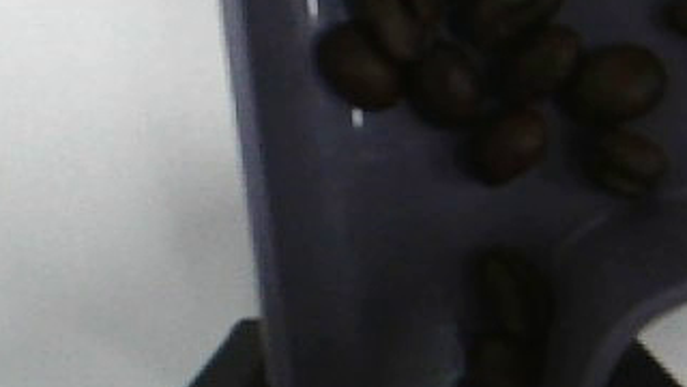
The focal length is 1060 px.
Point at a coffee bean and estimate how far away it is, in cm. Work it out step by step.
Position in the image: (353, 65)
Endpoints: (327, 33), (387, 105)
Span in pixels = √((387 − 327)² + (105 − 33)²) = 94 px
Real span ≈ 1.1 cm
Depth = focal length × real span ÷ span in pixels = 1060 × 1.1 ÷ 94 = 12.4 cm
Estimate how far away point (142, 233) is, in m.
0.133
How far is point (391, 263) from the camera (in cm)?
13.1
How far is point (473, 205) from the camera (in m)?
0.131
